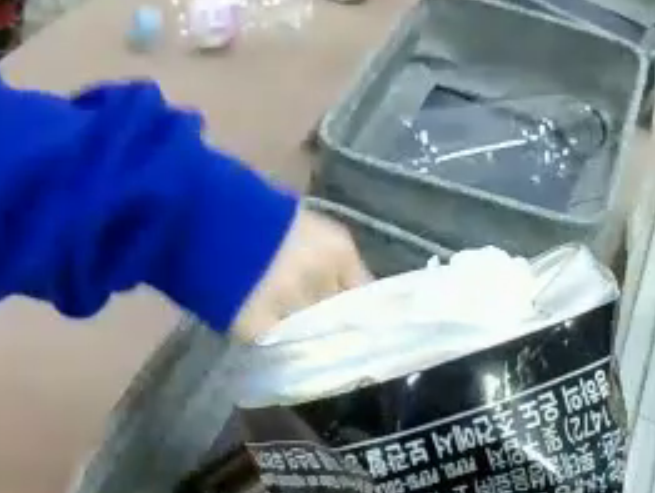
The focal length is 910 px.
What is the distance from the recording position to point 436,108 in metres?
0.849

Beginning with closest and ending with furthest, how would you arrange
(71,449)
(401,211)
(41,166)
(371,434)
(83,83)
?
(371,434) → (41,166) → (71,449) → (401,211) → (83,83)

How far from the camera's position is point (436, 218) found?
2.100ft

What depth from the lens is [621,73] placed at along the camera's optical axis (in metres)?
0.815

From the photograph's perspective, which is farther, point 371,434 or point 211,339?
point 211,339

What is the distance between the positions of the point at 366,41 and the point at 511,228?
369 millimetres

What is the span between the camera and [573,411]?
109mm

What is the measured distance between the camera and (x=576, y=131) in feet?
2.778

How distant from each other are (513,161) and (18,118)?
521 millimetres

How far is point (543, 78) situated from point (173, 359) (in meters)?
0.510

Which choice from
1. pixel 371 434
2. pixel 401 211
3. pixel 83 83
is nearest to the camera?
pixel 371 434

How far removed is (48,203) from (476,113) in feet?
1.809

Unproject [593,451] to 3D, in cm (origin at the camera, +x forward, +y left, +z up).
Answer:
(11.0, -3.4, -2.6)

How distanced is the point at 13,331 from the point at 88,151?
24.4 cm

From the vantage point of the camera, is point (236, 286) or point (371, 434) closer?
point (371, 434)

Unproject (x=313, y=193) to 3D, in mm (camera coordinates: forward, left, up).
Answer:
(691, 11, 40)

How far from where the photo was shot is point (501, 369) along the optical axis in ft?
0.345

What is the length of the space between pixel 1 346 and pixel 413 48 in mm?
476

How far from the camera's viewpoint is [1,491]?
0.502m

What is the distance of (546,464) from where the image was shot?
0.355ft

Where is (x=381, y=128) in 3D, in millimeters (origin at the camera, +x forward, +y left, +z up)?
(796, -45, 104)

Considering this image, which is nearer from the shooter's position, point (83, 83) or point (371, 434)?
point (371, 434)

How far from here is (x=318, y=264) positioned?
0.423m
